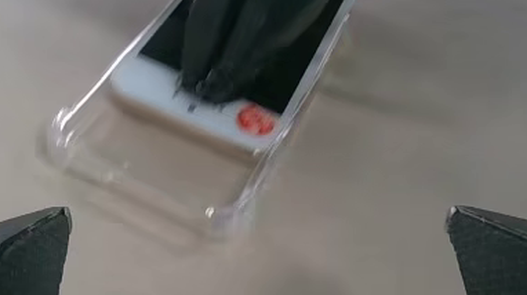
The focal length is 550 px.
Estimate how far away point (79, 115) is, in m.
0.159
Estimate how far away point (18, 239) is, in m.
0.077
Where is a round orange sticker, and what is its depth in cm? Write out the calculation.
Position in the image: (253, 119)
Endpoints: (239, 112), (272, 129)
Apparent size = √((272 - 239)² + (129 - 112)²) = 37 px
Physical size ≈ 1.1 cm
Depth = focal length × physical size / apparent size = 550 × 1.1 / 37 = 16.4 cm
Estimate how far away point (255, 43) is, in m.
0.148
